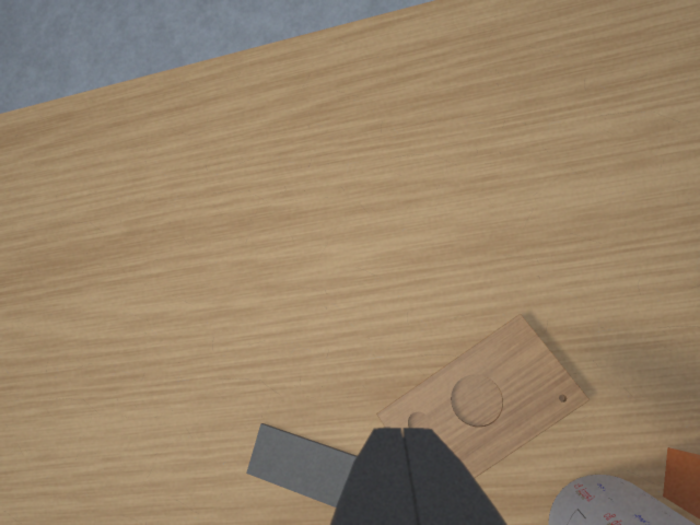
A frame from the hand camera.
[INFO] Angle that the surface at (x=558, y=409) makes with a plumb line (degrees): 90 deg
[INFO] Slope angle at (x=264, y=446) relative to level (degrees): 0 deg
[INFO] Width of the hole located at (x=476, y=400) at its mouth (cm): 3.2 centimetres
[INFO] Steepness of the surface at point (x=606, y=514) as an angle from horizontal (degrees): 90 deg
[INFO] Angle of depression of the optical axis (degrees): 72 deg
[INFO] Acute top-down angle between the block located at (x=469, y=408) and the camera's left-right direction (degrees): 34 deg
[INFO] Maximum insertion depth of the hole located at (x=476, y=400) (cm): 0.6 centimetres
